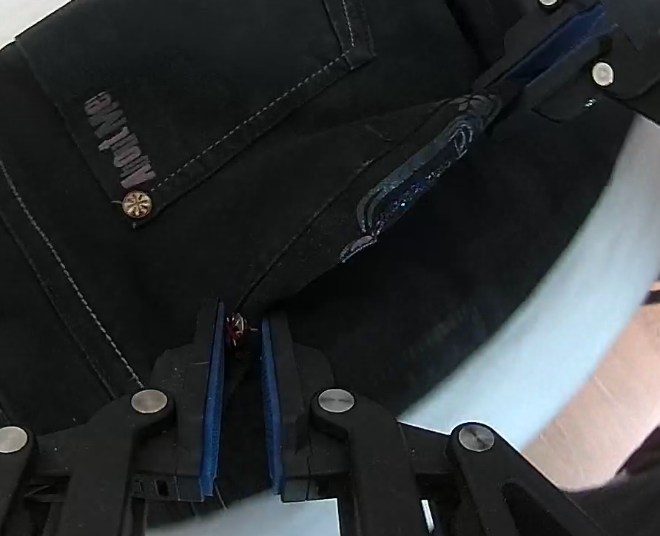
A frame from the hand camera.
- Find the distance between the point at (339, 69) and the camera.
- That's 17.2 cm.
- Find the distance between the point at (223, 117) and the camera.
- That's 16.1 cm.
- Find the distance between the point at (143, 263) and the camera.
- That's 15.3 cm.
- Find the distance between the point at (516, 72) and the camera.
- That's 14.8 cm.
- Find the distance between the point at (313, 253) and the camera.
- That's 14.5 cm.
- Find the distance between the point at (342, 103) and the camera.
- That's 16.9 cm.
